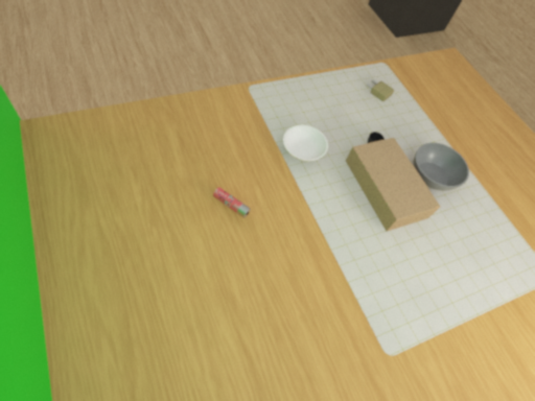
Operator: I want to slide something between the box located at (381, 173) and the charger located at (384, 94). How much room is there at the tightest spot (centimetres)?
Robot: 15
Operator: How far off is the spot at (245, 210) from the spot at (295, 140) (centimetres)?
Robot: 21
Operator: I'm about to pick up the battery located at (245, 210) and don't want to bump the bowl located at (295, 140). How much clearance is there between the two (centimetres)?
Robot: 14
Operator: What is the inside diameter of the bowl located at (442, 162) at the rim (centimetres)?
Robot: 10
